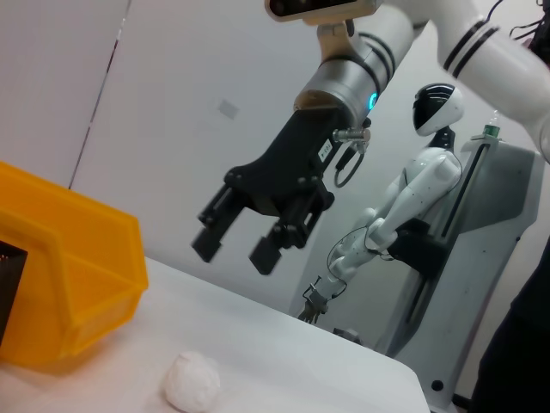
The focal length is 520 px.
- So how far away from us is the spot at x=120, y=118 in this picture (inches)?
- It's 33.2 in away.
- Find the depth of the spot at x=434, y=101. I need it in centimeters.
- Close to 205.1 cm.
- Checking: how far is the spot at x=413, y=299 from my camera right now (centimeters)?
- The camera is 205.3 cm from the spot at x=413, y=299.
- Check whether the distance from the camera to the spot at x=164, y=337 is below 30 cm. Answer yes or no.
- no
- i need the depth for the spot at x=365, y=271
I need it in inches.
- Roughly 100.4 in from the viewpoint.
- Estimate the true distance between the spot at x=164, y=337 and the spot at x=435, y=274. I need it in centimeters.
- I get 162.0 cm.
